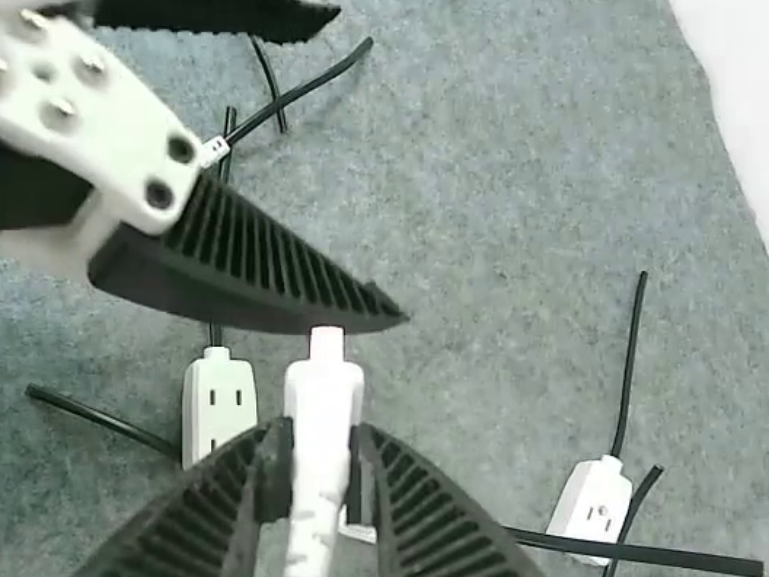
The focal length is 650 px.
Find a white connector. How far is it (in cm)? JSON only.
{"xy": [217, 401], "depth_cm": 28.9}
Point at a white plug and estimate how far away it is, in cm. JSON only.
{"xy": [593, 503], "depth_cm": 34.6}
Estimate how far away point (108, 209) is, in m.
0.110
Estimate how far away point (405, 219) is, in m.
0.370
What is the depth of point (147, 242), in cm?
11.3
